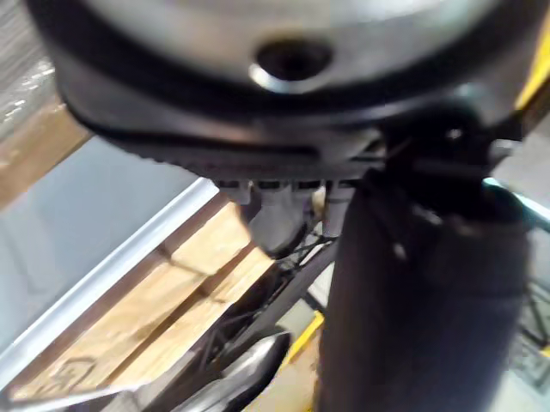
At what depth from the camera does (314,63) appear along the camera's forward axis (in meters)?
0.044

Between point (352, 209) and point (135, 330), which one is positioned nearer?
point (352, 209)

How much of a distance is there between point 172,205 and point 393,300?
1.106ft

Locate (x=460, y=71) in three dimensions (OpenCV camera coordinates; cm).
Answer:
(2.9, -2.5, 4.3)

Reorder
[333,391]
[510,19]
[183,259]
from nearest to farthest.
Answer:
[510,19] < [333,391] < [183,259]

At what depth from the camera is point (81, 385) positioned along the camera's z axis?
0.422 meters

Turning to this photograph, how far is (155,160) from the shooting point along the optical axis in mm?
60

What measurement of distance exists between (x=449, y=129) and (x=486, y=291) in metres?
0.030

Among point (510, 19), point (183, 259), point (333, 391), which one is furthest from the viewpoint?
point (183, 259)

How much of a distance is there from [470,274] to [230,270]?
1.601ft

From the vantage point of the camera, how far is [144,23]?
40 millimetres

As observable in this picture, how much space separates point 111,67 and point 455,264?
0.067 meters

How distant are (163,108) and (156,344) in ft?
1.841

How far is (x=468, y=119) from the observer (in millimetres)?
48

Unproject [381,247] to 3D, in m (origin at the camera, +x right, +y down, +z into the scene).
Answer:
(0.018, 0.005, 0.049)

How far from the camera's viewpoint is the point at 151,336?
468 mm

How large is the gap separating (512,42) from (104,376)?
61.7 centimetres

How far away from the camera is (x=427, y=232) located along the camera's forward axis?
4.4cm

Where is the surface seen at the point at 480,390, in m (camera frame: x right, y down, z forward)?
(0.037, 0.032, 0.048)

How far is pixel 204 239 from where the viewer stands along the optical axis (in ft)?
1.323

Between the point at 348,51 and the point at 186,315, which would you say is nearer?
the point at 348,51

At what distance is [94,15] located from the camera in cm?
3.9

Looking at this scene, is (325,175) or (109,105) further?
(325,175)
